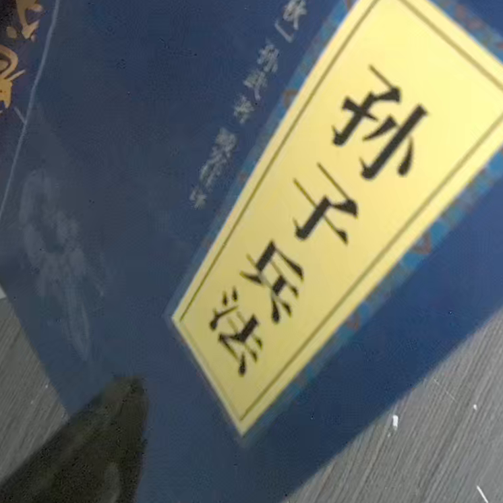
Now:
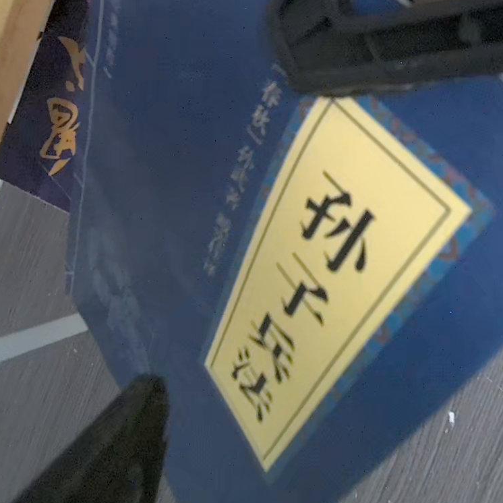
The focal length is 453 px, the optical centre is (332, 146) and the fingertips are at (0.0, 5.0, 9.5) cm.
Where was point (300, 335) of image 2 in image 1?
[313, 260]
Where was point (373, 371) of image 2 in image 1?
[406, 289]
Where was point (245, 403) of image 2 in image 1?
[223, 357]
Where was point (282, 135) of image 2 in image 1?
[320, 28]
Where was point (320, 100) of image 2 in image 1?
out of view
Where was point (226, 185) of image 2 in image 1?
[236, 94]
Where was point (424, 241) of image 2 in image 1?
[485, 134]
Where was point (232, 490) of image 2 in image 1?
[192, 463]
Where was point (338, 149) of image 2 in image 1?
[389, 39]
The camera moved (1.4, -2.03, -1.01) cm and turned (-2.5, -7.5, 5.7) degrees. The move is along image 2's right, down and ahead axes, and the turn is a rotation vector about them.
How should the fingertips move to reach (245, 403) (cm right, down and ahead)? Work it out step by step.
Same point in image 1: (223, 357)
Lens distortion: small, but non-square pixels can throw off triangulation
Depth: about 12.8 cm
Right of the camera: about -2.5 cm
Down from the camera: about 6.8 cm
Offset = (right, down, depth) - fingertips = (-2.5, 6.8, 12.8) - (0.0, 5.0, 9.5) = (-2.5, 1.8, 3.3) cm
Between the fingers? no
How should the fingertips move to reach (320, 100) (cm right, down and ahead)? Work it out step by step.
Same point in image 1: out of view, so can't triangulate
Depth: about 9.0 cm
Right of the camera = (x - centre x) * depth / focal length = (320 - 332) * 9.0 / 453 = -0.2 cm
Down from the camera = (y - centre y) * depth / focal length = (100 - 146) * 9.0 / 453 = -0.9 cm
Offset = (right, down, depth) - fingertips = (-0.2, -0.9, 9.0) - (0.0, 5.0, 9.5) = (-0.2, -5.9, -0.5) cm
Between the fingers? no
